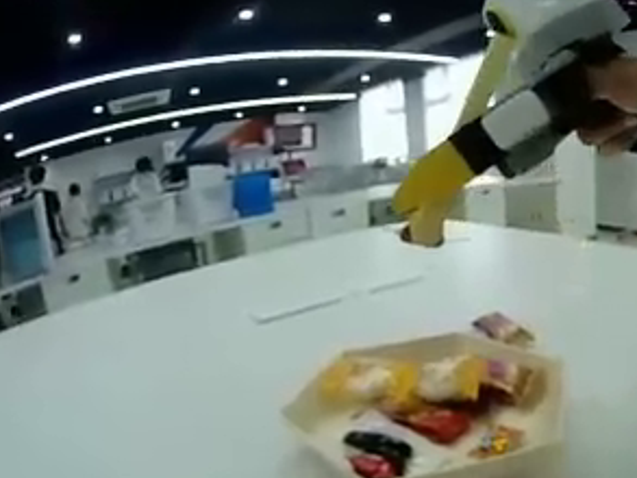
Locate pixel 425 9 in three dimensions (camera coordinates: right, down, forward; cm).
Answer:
(94.0, -248.6, 438.9)

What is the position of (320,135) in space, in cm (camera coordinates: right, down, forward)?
(-1.8, -132.1, 581.7)

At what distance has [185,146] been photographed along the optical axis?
609.3 cm

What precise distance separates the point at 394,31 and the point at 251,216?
11.283 feet

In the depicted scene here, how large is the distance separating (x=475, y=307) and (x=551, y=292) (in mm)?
123

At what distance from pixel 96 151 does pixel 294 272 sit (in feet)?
19.725

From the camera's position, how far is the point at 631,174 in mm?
3775

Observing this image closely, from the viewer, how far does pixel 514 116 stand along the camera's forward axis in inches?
8.49

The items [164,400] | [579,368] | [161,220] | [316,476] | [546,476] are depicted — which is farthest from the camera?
[161,220]

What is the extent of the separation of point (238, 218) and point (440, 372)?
2.469 metres

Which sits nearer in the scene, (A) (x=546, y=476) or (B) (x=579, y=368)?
(A) (x=546, y=476)

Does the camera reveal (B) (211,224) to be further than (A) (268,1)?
No

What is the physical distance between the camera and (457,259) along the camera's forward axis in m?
0.842

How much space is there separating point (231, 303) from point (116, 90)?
5.853 meters

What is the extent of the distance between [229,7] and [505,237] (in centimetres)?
399.5

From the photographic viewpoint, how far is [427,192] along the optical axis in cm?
23.8

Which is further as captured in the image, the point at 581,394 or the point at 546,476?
the point at 581,394

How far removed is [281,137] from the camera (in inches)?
220.50

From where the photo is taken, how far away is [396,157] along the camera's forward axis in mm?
5623

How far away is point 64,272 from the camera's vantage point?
216.6 centimetres

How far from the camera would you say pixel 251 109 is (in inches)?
238.74

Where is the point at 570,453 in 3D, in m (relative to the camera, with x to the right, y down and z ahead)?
(0.164, 0.140, 0.246)

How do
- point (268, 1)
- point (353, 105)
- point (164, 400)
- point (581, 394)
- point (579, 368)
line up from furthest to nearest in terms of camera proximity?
point (353, 105), point (268, 1), point (164, 400), point (579, 368), point (581, 394)
